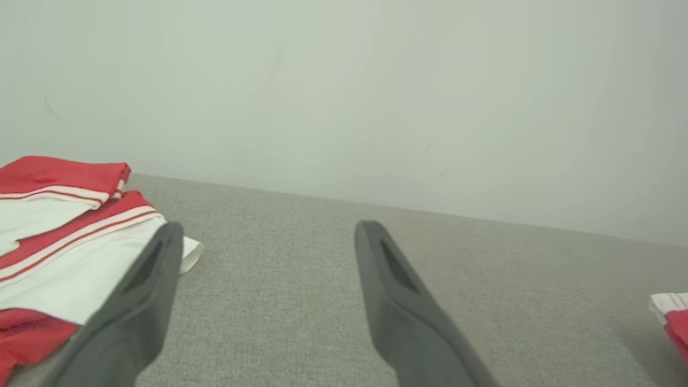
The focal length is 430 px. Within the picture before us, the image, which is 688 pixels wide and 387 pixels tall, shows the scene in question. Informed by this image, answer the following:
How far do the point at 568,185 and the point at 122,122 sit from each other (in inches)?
26.84

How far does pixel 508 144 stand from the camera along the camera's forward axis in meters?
0.687

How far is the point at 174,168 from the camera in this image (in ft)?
2.045

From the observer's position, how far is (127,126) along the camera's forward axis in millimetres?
591

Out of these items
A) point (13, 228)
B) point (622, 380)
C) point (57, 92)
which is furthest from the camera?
point (57, 92)

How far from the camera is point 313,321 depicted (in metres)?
0.284

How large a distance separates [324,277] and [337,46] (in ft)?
1.231

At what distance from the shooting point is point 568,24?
637 millimetres

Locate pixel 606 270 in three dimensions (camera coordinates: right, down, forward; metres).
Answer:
(0.254, 0.076, 0.457)

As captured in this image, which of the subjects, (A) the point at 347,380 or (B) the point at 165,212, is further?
(B) the point at 165,212

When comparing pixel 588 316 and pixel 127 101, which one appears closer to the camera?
pixel 588 316

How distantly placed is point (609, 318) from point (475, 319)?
0.123m

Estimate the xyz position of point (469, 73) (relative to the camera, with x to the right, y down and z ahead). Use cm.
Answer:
(17.0, -16.3, 63.9)

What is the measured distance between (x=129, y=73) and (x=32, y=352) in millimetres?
466

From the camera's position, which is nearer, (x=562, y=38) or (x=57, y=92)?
(x=57, y=92)

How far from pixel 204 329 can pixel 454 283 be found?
0.684 feet

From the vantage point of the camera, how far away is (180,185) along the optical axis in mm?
453

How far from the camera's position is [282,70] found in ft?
1.962

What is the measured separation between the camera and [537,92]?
664mm

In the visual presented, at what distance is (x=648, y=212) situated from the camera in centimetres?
76.3

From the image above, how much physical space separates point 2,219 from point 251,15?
1.342ft

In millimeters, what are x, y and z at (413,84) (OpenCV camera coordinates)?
(94, -150, 633)

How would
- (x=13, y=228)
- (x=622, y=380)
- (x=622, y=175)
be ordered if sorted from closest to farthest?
(x=13, y=228), (x=622, y=380), (x=622, y=175)
